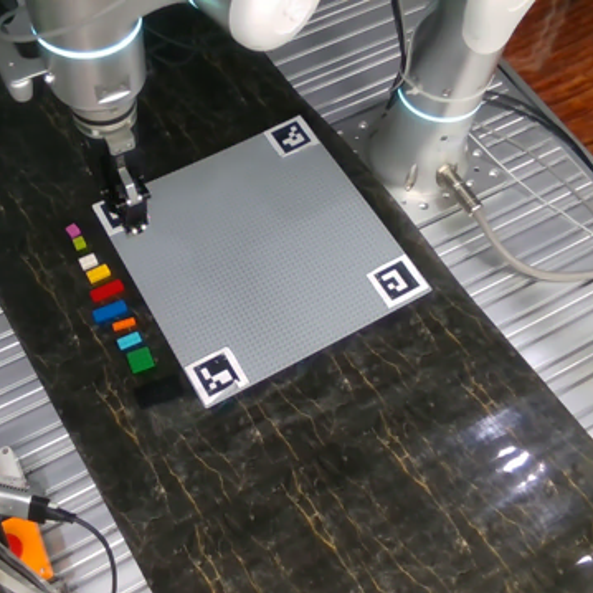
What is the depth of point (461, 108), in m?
1.06
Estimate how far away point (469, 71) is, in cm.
99.4
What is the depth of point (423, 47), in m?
1.00
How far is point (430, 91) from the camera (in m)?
1.04
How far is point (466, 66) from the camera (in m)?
0.98
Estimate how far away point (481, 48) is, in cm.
95.8
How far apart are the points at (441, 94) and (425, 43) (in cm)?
7.5
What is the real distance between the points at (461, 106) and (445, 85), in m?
0.05
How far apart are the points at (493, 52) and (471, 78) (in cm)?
4.4
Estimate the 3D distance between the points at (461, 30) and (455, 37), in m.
0.02
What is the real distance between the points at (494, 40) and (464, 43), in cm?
3.8
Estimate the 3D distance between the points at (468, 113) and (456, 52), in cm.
12.9
